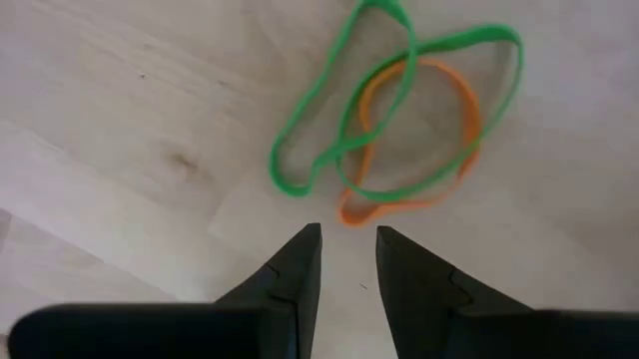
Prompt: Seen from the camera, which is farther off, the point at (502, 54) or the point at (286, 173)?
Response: The point at (286, 173)

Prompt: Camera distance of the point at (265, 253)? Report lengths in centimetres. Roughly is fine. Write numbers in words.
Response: Fourteen centimetres

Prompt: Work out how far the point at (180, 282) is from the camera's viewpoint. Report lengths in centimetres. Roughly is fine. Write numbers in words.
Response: Sixteen centimetres

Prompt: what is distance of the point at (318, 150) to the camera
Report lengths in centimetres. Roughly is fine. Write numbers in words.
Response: Twelve centimetres

